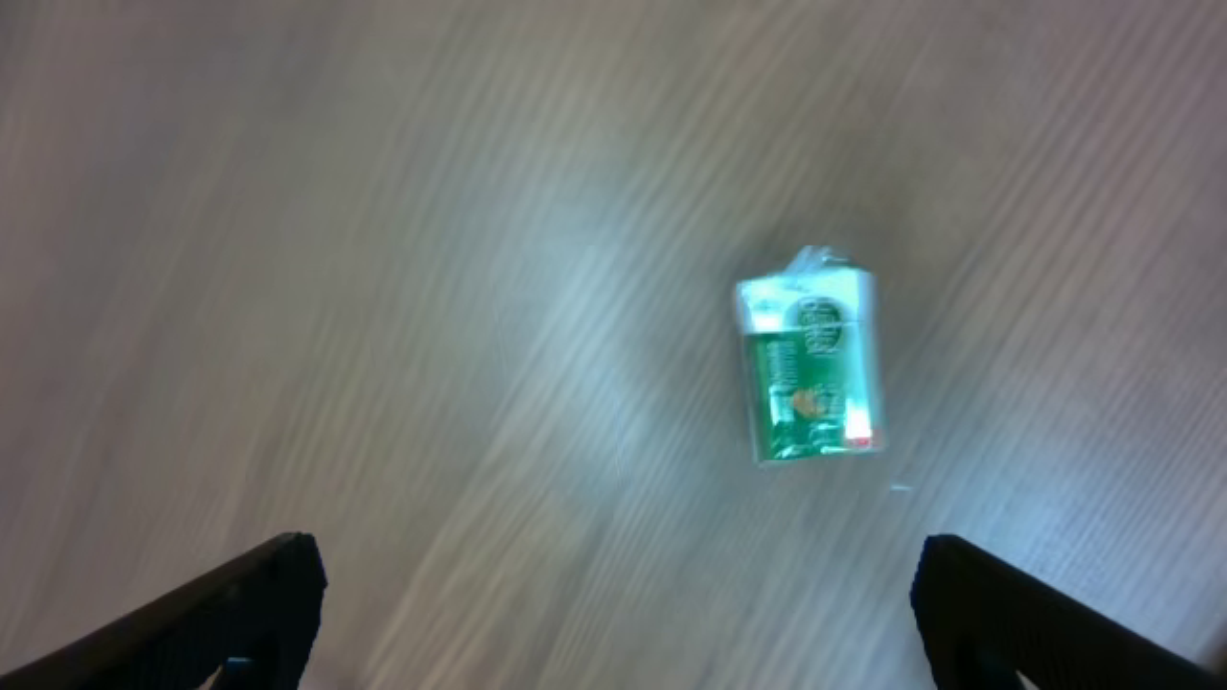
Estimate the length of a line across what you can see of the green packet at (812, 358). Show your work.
Real span ~ 9.8 cm
Endpoints: (800, 254), (824, 454)
Apparent span = sqrt((824 - 800)**2 + (454 - 254)**2) = 201 px
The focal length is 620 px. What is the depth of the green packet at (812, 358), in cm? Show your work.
Depth = focal length * real span / apparent span = 620 * 9.8 / 201 = 30.2 cm
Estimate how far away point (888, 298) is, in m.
0.30
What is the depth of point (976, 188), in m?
0.29
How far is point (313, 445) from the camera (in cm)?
35.3
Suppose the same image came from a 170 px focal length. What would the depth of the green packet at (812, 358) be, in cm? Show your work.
Depth = focal length * real span / apparent span = 170 * 9.8 / 201 = 8.3 cm
